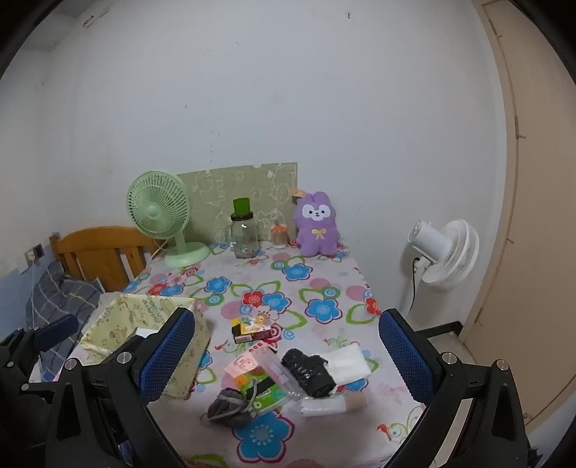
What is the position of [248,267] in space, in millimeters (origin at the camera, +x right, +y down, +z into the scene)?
(-112, 63, 655)

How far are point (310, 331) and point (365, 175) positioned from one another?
587 mm

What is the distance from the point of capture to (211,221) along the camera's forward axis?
812 mm

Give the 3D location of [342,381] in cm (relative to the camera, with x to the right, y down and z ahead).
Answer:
(8.3, 19.9, 27.7)

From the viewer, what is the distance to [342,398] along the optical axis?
0.253 meters

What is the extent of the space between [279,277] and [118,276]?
0.881 meters

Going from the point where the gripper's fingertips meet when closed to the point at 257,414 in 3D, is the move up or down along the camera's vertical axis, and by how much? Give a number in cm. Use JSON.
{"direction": "down", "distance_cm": 20.0}

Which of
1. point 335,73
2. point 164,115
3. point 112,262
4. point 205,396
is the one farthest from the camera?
point 112,262

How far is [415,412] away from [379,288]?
75.4 centimetres

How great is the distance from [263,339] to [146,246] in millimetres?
741

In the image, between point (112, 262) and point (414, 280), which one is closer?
point (414, 280)

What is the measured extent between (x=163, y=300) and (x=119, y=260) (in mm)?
766

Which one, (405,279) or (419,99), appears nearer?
(419,99)

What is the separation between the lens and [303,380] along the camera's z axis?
262 millimetres

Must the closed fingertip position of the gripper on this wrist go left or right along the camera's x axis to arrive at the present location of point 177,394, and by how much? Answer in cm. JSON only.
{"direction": "left", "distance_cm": 16.9}

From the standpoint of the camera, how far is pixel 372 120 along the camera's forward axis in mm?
653

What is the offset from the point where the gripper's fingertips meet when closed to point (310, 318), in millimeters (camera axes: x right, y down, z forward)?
(50, 112, 314)

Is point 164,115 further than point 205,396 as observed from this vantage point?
Yes

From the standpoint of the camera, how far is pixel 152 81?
56.3 centimetres

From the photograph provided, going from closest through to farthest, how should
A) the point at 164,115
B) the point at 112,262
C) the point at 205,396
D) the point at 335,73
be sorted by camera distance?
the point at 205,396 → the point at 335,73 → the point at 164,115 → the point at 112,262

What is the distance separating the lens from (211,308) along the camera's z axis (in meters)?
0.483

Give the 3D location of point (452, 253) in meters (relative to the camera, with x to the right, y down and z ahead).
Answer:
(0.567, 0.023, 0.599)

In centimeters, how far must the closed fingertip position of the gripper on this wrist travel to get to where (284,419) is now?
23.5

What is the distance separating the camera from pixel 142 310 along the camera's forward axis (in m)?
0.373

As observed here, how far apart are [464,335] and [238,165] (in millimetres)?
1575

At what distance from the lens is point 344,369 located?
0.959 feet

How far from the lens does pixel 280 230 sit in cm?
72.0
